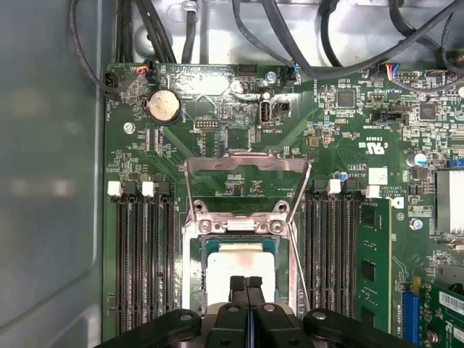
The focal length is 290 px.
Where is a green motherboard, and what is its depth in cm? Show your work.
Position in the image: (373, 141)
Endpoints: (104, 202), (435, 202)
Span in the image = 435 - 104 = 331 px
Physical span ≈ 22.4 cm
Distance from the camera = focal length · physical span / span in the image = 290 · 22.4 / 331 = 19.6 cm
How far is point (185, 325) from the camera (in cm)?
9.9
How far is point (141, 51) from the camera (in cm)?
20.8
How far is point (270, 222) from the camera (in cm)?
18.7
